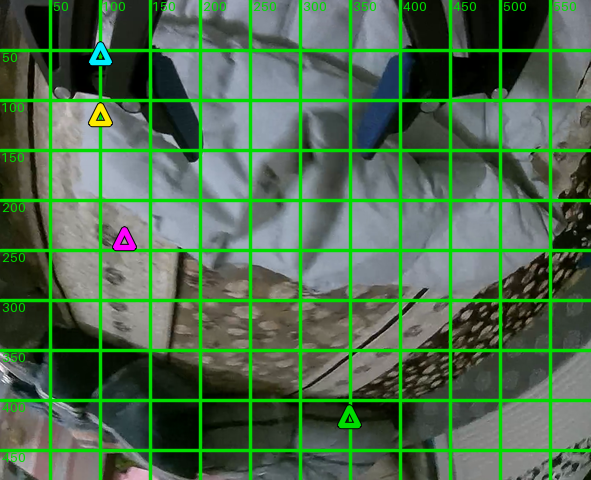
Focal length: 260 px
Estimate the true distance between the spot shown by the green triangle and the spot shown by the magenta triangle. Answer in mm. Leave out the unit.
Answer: 937
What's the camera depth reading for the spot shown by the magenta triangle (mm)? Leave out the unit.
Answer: 355
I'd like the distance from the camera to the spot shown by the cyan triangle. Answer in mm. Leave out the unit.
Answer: 145
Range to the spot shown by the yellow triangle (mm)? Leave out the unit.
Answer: 169
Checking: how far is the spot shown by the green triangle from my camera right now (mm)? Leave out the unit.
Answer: 811
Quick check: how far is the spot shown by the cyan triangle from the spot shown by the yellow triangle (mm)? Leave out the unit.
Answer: 63
